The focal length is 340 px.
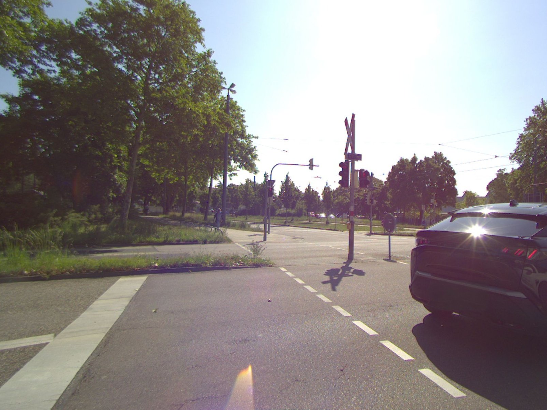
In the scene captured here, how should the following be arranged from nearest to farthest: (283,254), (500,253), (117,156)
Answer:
(500,253) → (283,254) → (117,156)

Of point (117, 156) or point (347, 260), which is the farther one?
point (117, 156)

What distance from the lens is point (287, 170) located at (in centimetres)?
4609

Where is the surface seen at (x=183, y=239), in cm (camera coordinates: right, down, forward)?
(-419, 156, 1604)

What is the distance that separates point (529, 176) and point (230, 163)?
3956 cm

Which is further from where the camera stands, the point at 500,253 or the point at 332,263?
the point at 332,263

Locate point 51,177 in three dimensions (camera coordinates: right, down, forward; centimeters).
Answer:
(-1448, -173, 2283)

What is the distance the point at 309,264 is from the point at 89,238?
1038cm

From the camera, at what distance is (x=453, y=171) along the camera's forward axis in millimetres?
58975

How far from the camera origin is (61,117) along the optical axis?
22.9 m

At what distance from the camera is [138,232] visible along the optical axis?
1608cm

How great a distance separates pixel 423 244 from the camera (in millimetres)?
3710

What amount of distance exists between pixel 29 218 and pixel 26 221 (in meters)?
0.23

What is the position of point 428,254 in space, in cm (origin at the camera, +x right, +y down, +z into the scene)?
(177, 55, 374)

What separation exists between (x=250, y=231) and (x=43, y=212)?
474 inches

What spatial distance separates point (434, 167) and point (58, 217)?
55.2 m

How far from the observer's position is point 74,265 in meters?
7.05

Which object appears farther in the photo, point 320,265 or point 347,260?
point 347,260

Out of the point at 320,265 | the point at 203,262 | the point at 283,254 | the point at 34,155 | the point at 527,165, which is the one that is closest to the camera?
the point at 203,262

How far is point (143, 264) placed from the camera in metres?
7.54

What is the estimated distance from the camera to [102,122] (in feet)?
77.1

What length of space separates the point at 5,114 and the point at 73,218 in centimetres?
1107

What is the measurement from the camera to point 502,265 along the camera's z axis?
3.05 metres
